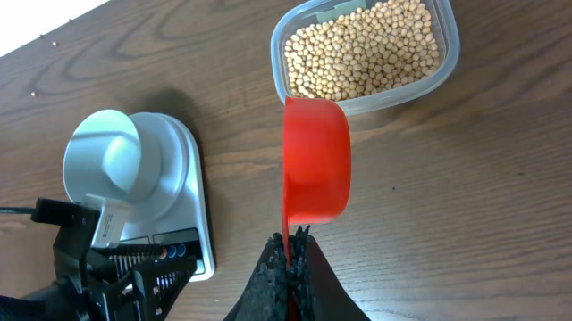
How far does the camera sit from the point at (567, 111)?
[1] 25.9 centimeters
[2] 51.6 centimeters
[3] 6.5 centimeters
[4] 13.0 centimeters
[1] 25.9 centimeters
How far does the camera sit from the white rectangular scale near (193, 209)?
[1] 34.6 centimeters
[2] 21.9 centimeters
[1] 34.6 centimeters
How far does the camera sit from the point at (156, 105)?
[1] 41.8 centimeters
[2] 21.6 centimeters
[1] 41.8 centimeters
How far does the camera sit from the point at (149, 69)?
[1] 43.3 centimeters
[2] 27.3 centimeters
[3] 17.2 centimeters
[1] 43.3 centimeters
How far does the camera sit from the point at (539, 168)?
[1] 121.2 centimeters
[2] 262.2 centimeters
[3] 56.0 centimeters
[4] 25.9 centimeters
[4] 25.9 centimeters
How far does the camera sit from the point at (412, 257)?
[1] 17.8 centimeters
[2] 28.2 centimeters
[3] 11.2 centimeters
[2] 28.2 centimeters
